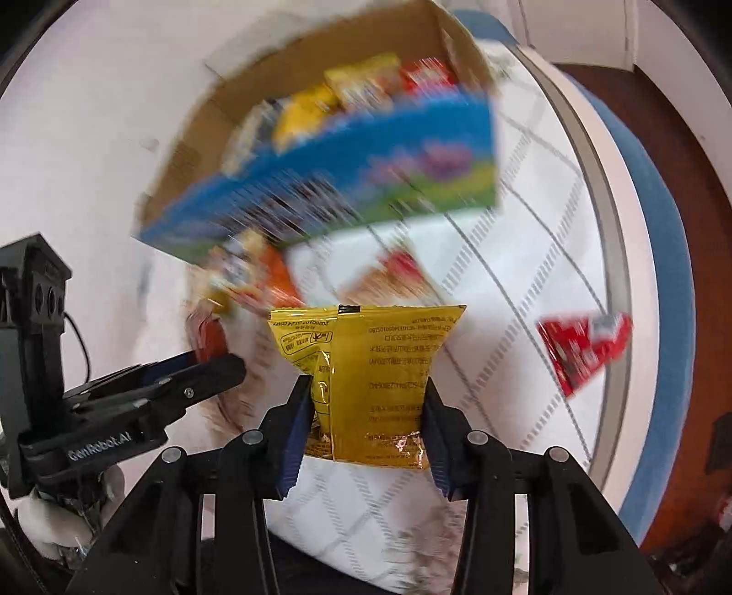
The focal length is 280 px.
Prompt: ok so pixel (274, 101) and the yellow snack packet near (370, 380), which one is further away from the camera in this shot
Response: Pixel (274, 101)

Prompt: Depth of pixel (217, 232) from the viewer (cm)? Roughly is fine.
Response: About 25 cm

Prompt: How far off is the white quilted tablecloth near (525, 274) from whoever took this picture (cm)? Roughly is fine.
Response: About 17 cm

Prompt: Estimate the distance that separates the red packet near (581, 347) and the yellow snack packet near (370, 380). Use cm. Roughly is fine.
Response: About 16 cm

Prompt: So how far away from us is the red packet near (581, 347) in this picture (cm)? Roughly is fine.
Response: About 15 cm

Prompt: Between pixel (465, 82) and pixel (492, 141), which is nearer the lens?
Response: Pixel (492, 141)

